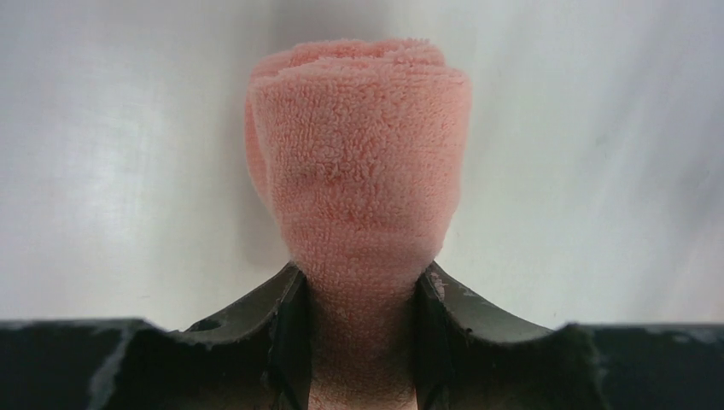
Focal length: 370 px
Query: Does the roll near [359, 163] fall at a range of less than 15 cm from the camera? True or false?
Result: true
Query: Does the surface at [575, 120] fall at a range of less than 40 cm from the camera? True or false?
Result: true
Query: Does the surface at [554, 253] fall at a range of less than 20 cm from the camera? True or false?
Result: false
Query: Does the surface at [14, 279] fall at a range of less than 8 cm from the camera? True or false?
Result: false
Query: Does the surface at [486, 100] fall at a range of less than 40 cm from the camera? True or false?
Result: true
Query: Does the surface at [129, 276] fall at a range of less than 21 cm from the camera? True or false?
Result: true
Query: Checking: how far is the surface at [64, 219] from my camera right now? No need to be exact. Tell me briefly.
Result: Its depth is about 15 cm.
